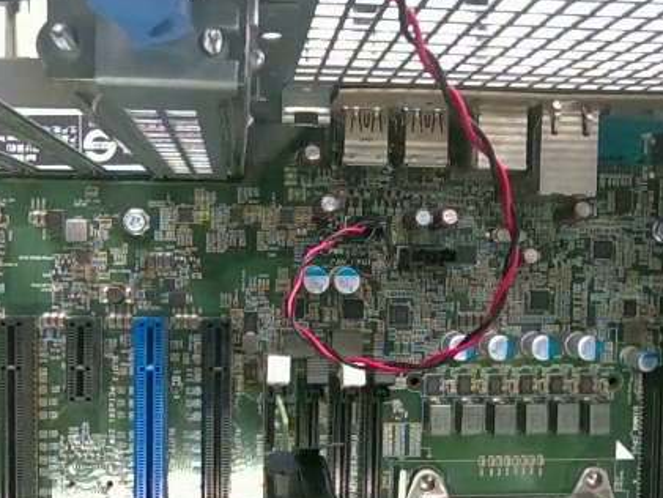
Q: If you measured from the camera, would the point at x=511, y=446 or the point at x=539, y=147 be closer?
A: The point at x=539, y=147
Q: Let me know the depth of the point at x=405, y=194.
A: 0.201 meters
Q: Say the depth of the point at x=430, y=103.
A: 0.179 meters
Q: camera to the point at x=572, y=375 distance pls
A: 0.210 meters
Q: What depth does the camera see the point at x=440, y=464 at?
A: 0.203 meters
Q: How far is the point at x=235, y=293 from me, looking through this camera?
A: 0.194 meters
